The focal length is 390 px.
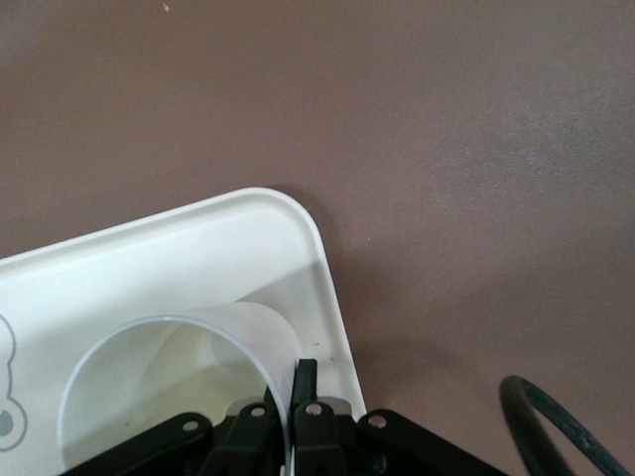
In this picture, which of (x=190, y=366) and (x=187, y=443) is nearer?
(x=187, y=443)

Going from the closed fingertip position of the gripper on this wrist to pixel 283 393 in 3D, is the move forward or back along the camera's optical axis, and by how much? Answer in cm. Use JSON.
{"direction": "back", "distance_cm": 3.6}

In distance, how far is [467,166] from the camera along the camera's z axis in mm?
190

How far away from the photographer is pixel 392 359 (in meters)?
0.196

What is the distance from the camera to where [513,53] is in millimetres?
187

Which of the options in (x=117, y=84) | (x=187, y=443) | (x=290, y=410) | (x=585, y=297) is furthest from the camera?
(x=117, y=84)

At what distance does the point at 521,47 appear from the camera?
18.6 cm

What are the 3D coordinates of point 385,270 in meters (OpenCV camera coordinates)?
(0.033, 0.016, 0.196)

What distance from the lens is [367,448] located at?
10.5cm

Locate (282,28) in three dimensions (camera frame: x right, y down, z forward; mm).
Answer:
(-20, -111, 200)

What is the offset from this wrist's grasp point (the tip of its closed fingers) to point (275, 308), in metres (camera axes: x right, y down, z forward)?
(-0.012, -0.024, 0.035)

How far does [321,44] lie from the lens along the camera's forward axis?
0.197m

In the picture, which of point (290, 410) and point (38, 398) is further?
point (38, 398)

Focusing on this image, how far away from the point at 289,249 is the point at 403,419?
4.17 inches

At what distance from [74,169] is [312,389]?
18.2 centimetres

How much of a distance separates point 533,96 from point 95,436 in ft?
0.786

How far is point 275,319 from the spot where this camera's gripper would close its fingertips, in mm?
34

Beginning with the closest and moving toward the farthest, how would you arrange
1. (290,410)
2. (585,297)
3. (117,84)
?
(290,410) → (585,297) → (117,84)

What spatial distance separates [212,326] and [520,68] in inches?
7.28

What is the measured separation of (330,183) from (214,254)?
71 mm

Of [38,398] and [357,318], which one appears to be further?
[38,398]

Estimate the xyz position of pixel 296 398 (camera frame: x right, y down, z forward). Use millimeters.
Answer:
(-8, 53, 129)

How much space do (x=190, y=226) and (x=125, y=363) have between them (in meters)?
0.076

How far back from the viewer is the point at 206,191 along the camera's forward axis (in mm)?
206

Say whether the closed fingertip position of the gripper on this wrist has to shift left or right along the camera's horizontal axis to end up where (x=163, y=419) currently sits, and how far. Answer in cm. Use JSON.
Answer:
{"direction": "left", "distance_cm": 5.9}

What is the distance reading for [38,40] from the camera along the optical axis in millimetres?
215

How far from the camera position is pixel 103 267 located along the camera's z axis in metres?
0.210
